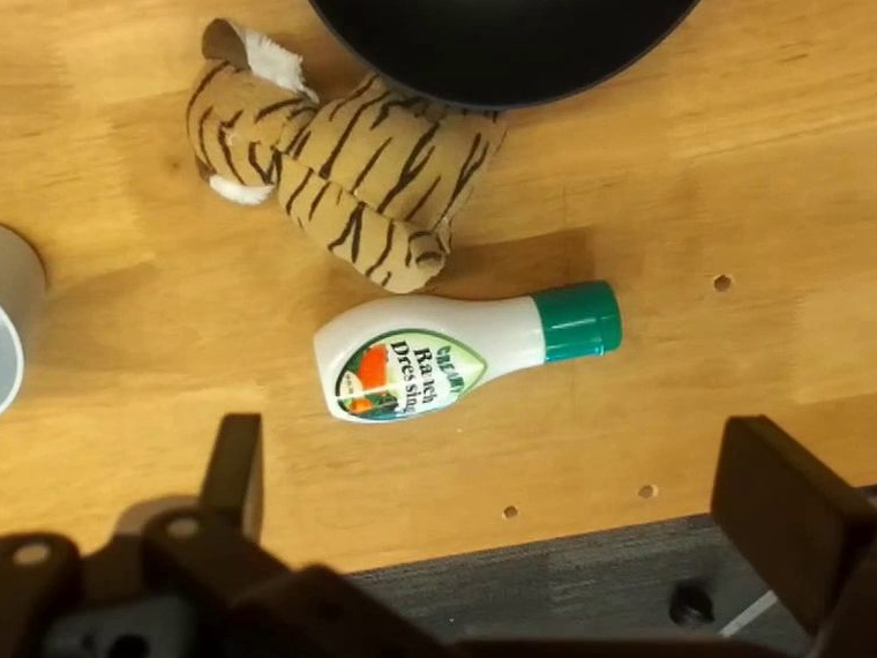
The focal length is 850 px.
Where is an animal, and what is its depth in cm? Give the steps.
Location: (382, 164)
Edges: (186, 114), (460, 208)
Apparent span = sqrt((460 - 186)^2 + (208 - 114)^2) = 290 px
Physical span ≈ 11.8 cm
Distance from the camera = focal length * physical span / apparent span = 850 * 11.8 / 290 = 34.6 cm
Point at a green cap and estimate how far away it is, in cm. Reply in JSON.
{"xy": [579, 321], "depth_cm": 40.2}
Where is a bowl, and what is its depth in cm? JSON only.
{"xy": [511, 15], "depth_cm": 36.2}
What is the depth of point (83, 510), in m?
0.50
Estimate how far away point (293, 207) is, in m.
0.35
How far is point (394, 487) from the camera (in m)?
0.50
